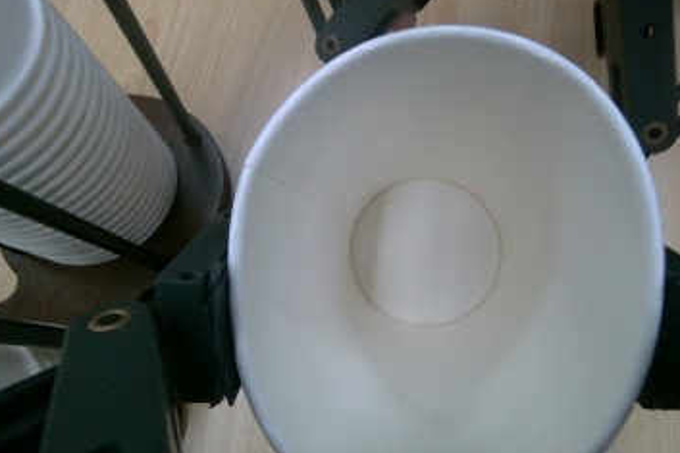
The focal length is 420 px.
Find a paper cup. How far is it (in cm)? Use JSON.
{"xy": [444, 263], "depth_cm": 11.5}
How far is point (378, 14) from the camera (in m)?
0.111
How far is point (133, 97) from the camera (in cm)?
21.5
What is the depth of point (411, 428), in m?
0.079
